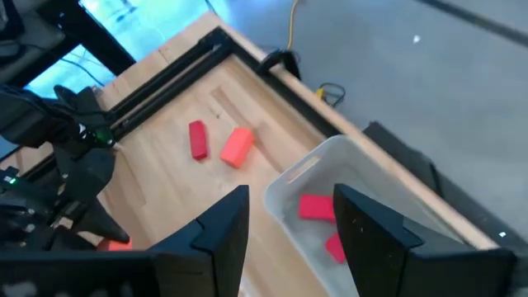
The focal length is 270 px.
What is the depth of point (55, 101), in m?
0.469
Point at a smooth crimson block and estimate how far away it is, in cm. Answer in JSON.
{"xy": [334, 247], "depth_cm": 35.1}
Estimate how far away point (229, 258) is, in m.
0.073
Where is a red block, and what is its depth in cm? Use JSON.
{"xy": [196, 127], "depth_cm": 49.7}
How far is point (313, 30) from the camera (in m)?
1.775
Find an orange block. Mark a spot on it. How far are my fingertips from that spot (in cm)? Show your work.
Where the fingertips would meet: at (294, 195), depth ≈ 10.9 cm
Orange block: at (239, 143), depth ≈ 44.2 cm
Forward = object depth - fingertip depth = 44.2 - 10.9 = 33.3 cm
Right of the fingertips ≈ -5.8 cm
Down from the fingertips ≈ -2.7 cm
Distance = √(forward² + right² + down²) = √(33.3² + (-5.8)² + (-2.7)²) = 33.9 cm
